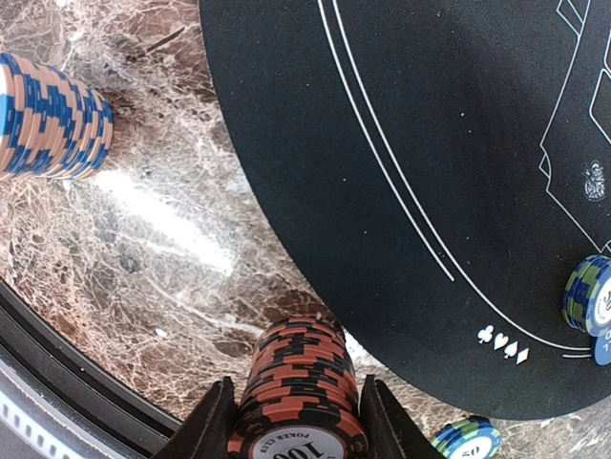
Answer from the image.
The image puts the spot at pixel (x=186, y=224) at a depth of 12 cm.
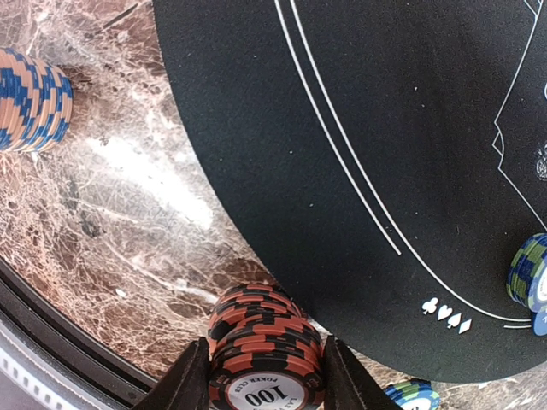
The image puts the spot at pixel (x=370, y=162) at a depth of 10 cm.
